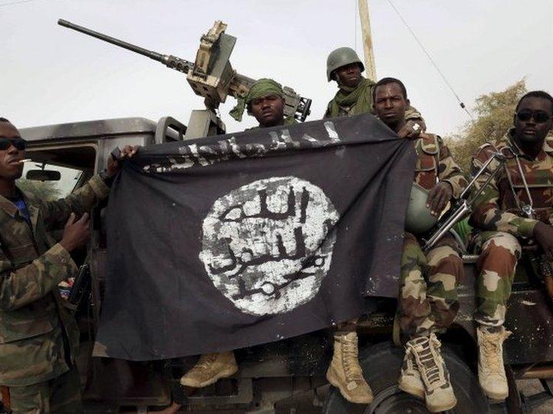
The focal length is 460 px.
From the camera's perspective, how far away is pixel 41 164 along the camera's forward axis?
11.0ft

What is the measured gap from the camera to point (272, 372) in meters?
2.38

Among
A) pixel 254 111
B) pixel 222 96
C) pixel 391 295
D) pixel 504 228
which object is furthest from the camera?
pixel 222 96

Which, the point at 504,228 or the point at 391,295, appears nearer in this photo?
the point at 391,295

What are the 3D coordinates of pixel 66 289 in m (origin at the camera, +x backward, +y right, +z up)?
(-3.66, -1.61, -0.64)

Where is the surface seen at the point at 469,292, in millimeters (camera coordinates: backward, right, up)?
(-2296, 975, -431)

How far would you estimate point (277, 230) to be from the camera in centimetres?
235

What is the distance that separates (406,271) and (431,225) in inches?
12.1

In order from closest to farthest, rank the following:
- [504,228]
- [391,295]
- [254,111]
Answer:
[391,295]
[504,228]
[254,111]

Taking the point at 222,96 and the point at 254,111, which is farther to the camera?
the point at 222,96

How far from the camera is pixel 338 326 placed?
2261mm

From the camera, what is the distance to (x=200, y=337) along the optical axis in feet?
7.70

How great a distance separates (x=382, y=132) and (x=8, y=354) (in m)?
2.15

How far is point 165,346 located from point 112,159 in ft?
3.34

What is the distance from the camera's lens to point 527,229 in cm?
238

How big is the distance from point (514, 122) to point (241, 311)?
218 centimetres

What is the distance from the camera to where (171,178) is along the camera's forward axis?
8.30ft

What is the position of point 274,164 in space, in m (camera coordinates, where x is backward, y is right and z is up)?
(-2.43, -0.01, 0.23)

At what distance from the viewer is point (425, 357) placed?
2.14 metres

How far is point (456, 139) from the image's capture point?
1379 centimetres

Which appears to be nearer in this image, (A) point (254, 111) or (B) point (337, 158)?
(B) point (337, 158)

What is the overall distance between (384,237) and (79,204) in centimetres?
170

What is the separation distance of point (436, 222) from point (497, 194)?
65 centimetres
